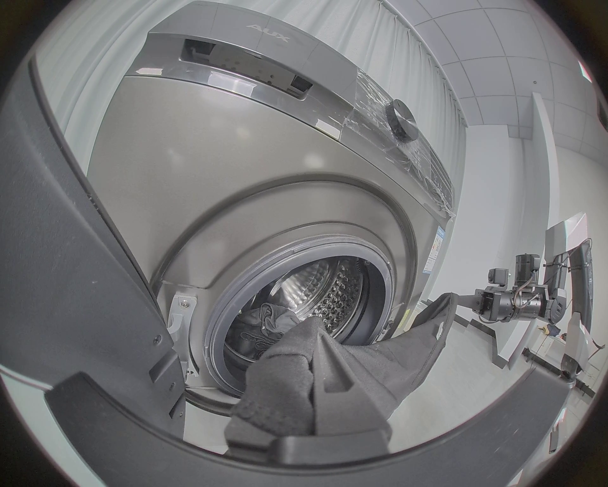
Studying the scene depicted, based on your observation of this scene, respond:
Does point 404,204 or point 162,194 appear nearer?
point 162,194

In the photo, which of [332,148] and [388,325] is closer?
[332,148]

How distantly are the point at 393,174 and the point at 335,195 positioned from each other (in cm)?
9.4

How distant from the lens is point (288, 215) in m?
0.16

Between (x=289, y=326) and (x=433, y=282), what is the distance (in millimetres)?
2392

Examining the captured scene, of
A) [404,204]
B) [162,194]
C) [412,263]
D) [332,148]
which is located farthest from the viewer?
[412,263]

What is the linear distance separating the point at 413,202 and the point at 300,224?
0.19 metres

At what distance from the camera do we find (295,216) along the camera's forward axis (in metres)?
0.16

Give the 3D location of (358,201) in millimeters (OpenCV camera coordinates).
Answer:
(67, -51, 192)

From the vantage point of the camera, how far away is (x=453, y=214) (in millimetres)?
311

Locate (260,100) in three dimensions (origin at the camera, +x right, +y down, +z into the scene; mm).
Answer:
(-36, -118, 107)

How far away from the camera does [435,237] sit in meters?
0.30

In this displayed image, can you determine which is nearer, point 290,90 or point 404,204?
point 290,90

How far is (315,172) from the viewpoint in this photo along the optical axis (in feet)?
0.49

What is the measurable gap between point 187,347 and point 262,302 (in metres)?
0.34

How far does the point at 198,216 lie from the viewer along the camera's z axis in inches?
4.61

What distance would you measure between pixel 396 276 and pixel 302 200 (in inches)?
9.45

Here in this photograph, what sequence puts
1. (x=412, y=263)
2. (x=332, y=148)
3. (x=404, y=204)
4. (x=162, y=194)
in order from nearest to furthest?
(x=162, y=194)
(x=332, y=148)
(x=404, y=204)
(x=412, y=263)

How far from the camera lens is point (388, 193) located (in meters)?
0.20

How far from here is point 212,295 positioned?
5.68 inches

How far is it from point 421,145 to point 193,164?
316 millimetres

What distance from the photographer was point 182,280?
12.9cm

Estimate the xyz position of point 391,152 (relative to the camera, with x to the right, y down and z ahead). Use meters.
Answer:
(0.112, -0.114, 0.177)
